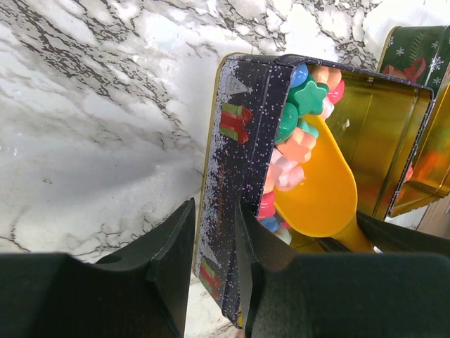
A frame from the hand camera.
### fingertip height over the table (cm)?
4

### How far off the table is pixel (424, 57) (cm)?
3

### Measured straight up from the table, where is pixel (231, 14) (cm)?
0

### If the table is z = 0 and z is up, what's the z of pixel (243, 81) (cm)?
3

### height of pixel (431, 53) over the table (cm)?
4

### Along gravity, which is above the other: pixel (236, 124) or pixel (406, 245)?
pixel (406, 245)

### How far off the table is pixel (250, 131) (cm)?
4

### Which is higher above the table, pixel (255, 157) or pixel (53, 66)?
pixel (255, 157)

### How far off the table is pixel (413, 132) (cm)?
5

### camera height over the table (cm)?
15

